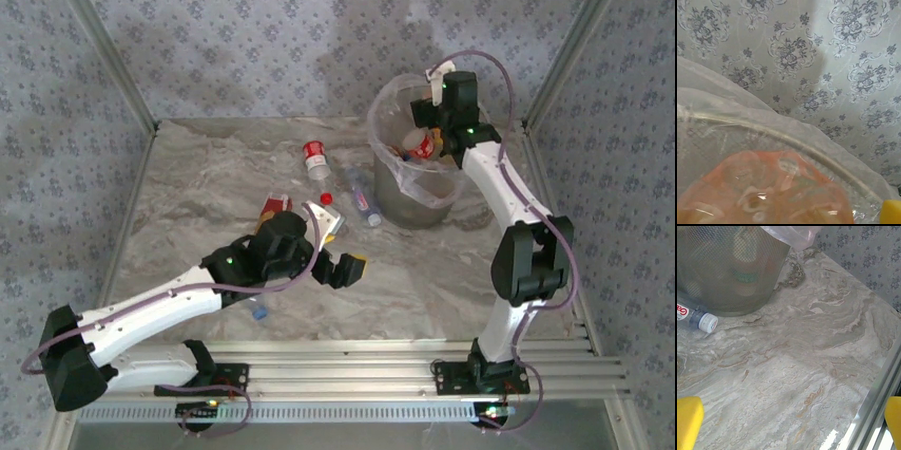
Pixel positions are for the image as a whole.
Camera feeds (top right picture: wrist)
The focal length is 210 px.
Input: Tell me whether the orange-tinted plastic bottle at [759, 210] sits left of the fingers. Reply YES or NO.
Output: YES
